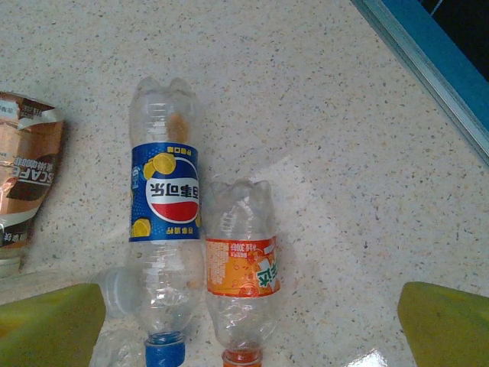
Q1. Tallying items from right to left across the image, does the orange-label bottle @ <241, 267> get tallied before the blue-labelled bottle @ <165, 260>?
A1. yes

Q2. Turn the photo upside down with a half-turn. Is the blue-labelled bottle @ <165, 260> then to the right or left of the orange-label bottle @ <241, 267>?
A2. right

